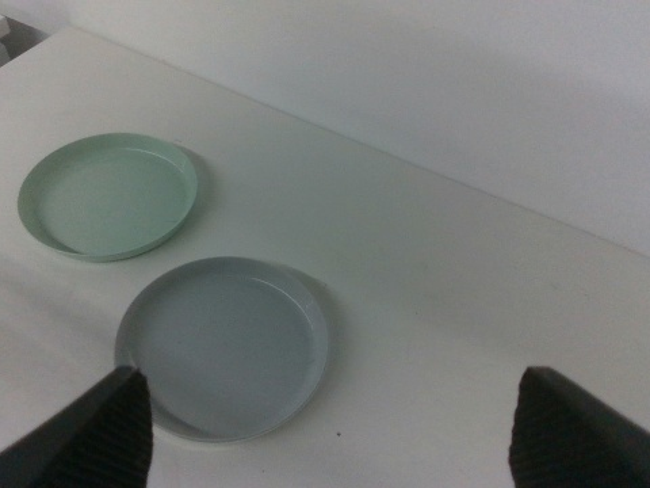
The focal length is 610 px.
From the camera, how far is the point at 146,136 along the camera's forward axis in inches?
27.51

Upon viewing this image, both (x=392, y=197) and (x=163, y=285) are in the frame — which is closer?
(x=163, y=285)

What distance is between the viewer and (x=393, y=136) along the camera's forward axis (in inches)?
28.93

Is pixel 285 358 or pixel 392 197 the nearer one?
pixel 285 358

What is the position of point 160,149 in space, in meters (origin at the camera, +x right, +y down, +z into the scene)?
(-0.189, -0.108, 0.699)

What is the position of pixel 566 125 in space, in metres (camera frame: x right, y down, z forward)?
(0.239, -0.118, 0.619)

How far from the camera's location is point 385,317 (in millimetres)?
598

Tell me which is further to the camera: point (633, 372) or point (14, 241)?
point (14, 241)

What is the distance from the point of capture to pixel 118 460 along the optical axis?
0.098 m

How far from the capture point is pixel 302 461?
50.3 cm

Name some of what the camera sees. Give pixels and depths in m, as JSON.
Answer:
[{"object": "grey bowl", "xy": [225, 343], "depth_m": 0.559}]

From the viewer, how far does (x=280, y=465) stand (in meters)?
0.501

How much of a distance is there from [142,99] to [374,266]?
1.277 feet

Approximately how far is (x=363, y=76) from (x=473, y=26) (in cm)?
14.3

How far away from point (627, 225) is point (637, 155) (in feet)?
0.290

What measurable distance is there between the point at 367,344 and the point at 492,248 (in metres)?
0.187

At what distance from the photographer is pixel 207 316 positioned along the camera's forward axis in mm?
575

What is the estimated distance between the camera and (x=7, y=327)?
566 millimetres
